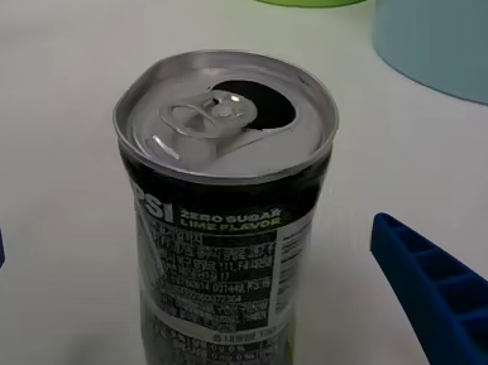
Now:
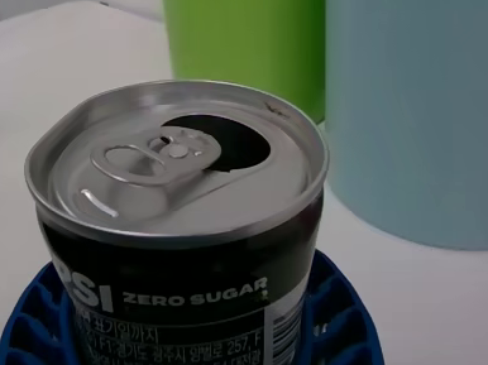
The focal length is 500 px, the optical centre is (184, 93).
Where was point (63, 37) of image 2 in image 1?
out of view
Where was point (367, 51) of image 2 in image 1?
out of view
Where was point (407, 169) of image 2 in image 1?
[465, 19]
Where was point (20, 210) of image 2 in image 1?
[61, 44]
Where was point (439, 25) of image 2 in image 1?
out of view
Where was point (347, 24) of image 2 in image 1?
out of view
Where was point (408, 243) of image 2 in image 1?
[451, 100]
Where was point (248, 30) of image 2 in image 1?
out of view
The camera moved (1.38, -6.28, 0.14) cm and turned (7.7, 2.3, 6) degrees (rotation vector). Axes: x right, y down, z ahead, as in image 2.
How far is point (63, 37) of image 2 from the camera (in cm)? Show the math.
Same point in image 1: out of view, so can't triangulate
Depth by eye ≈ 72.6 cm
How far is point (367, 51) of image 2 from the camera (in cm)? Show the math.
Same point in image 1: out of view, so can't triangulate
Depth by eye ≈ 27.5 cm
